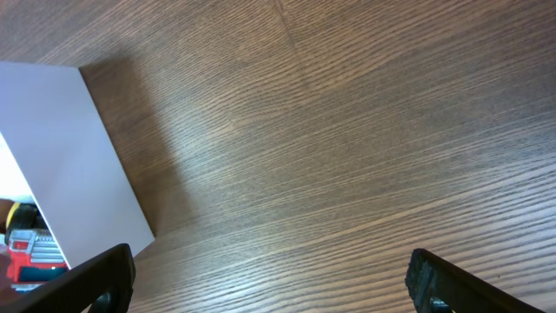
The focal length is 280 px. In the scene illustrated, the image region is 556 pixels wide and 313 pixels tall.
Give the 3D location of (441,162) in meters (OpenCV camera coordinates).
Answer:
(0.134, 0.005, 0.226)

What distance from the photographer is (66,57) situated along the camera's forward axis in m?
0.273

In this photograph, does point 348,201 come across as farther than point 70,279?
Yes

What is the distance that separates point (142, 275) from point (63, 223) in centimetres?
14.0

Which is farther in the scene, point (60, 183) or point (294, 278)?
point (294, 278)

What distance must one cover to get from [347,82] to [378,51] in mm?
32

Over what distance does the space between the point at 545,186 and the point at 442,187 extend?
0.236 ft

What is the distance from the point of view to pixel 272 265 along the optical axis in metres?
0.279

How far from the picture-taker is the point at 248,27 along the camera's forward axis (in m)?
0.233

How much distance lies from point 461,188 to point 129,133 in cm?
30.4

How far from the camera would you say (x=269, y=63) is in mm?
236

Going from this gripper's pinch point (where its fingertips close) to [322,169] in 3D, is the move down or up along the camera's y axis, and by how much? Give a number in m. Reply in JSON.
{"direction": "up", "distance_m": 0.022}

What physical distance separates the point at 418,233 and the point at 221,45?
0.234 meters

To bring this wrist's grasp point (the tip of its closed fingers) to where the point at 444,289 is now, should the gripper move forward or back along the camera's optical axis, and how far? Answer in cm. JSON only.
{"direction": "back", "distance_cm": 1.8}

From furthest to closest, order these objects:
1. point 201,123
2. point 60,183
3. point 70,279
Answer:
point 201,123, point 60,183, point 70,279

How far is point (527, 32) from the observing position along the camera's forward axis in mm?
196

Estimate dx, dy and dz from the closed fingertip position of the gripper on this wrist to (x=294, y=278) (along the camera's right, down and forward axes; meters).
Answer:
(0.019, 0.086, 0.182)

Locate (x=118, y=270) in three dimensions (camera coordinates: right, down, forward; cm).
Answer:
(-4.7, 3.5, 8.4)

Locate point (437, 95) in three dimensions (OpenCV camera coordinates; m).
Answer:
(0.125, -0.046, 0.216)

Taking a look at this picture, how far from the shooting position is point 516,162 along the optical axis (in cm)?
21.5

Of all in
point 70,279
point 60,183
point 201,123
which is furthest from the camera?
point 201,123

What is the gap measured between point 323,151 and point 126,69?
0.650 ft

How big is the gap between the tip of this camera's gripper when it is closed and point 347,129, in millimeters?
163

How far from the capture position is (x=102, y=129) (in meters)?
0.268

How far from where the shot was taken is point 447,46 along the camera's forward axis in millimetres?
208

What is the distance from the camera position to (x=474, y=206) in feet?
0.750

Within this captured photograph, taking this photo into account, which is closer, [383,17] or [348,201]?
[383,17]
